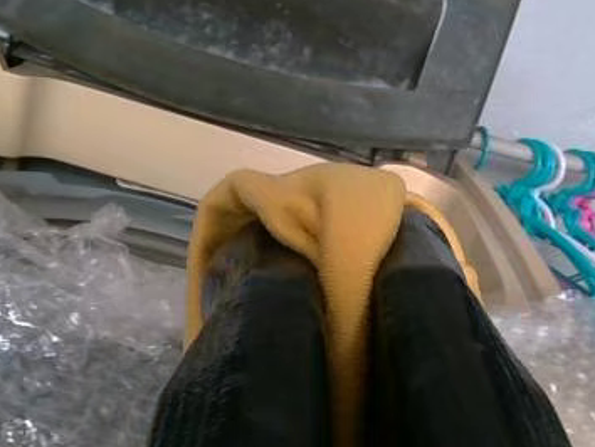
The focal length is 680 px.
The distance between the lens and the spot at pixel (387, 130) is 56.4 cm.
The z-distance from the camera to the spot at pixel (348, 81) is 57.0 cm.
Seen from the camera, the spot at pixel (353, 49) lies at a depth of 56.4 cm.
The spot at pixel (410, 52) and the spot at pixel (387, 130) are 6.6 cm apart.
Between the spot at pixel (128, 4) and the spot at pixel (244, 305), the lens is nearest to the spot at pixel (244, 305).
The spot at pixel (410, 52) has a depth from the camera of 56.2 cm.
